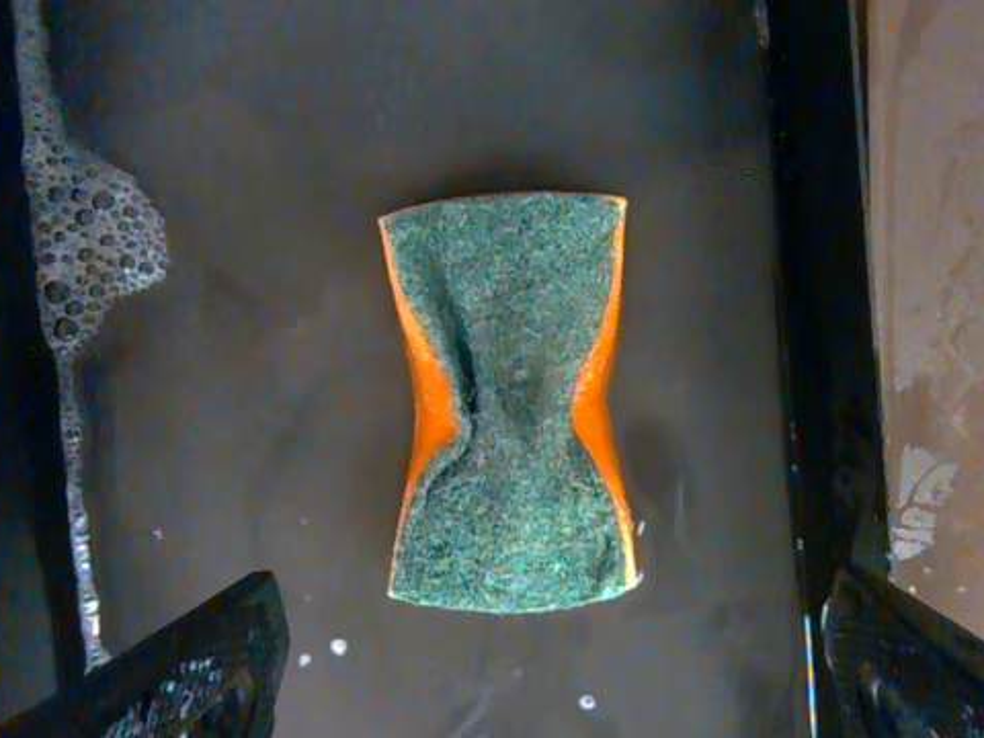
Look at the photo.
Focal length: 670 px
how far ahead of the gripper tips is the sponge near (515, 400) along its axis 5.4 cm
